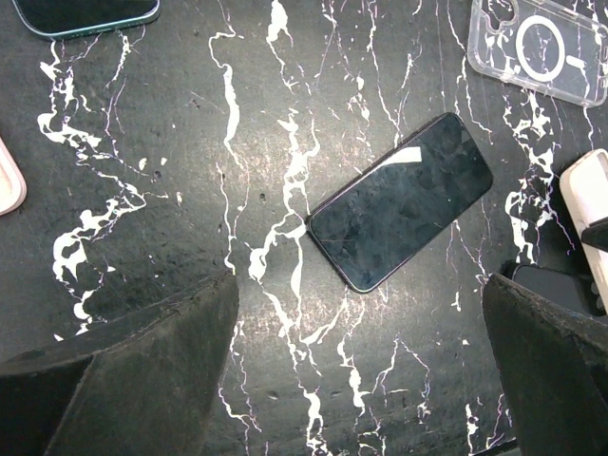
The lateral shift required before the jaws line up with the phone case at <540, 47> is 15.4cm to the right.
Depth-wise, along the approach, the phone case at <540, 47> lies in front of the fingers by 27.0cm.
